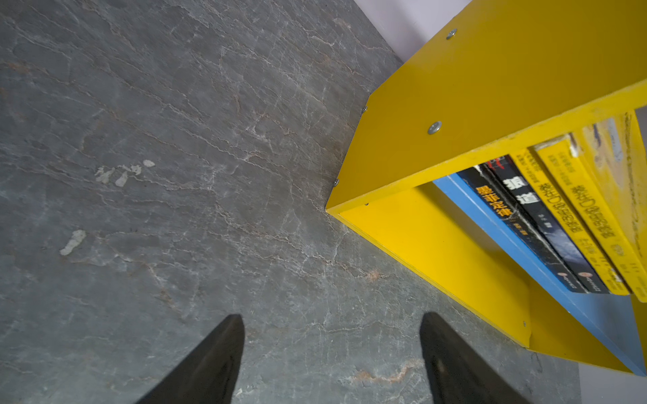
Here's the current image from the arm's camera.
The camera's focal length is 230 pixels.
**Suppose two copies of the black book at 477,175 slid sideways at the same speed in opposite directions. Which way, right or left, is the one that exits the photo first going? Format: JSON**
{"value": "right"}

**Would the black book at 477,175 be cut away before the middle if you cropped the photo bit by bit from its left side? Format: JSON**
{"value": "no"}

